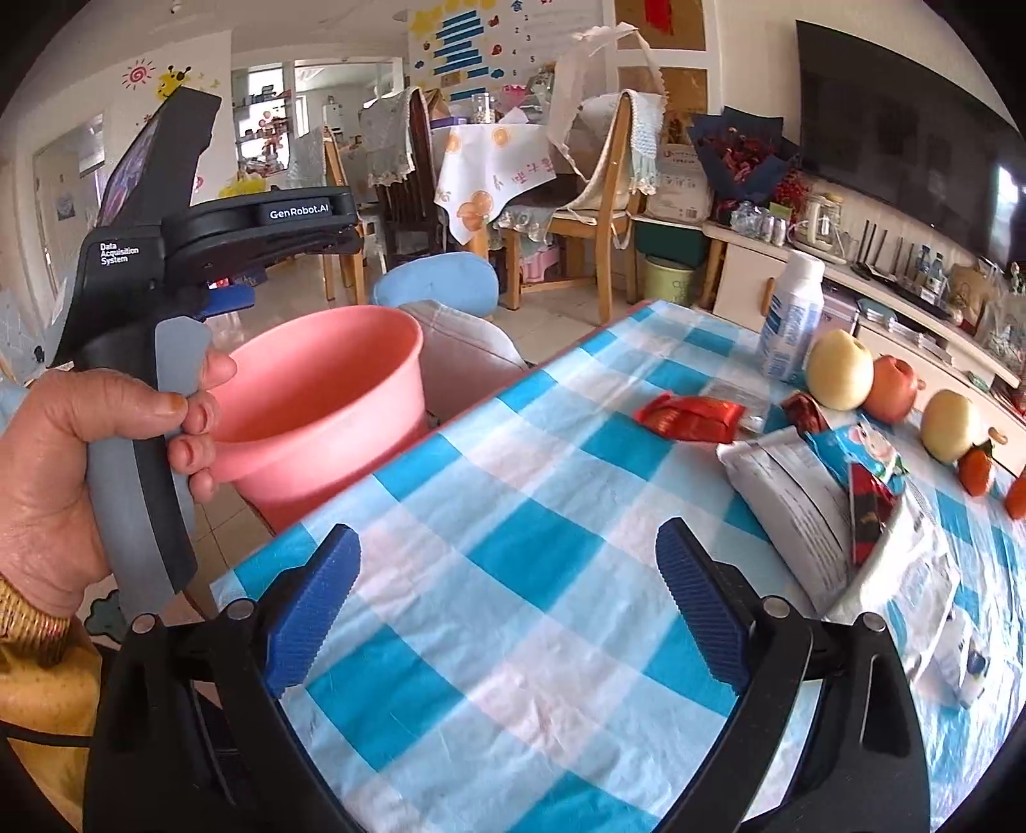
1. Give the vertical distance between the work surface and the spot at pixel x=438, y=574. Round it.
About 0 cm
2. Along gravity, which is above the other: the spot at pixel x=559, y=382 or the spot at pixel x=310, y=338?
The spot at pixel x=310, y=338
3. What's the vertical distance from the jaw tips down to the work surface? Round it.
About 8 cm
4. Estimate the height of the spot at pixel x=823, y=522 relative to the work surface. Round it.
About 2 cm
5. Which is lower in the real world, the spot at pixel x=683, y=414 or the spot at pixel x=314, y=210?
The spot at pixel x=683, y=414
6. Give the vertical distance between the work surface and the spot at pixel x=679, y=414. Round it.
About 2 cm
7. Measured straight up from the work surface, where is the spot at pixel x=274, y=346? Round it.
About 3 cm
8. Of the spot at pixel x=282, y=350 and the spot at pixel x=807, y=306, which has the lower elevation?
The spot at pixel x=282, y=350
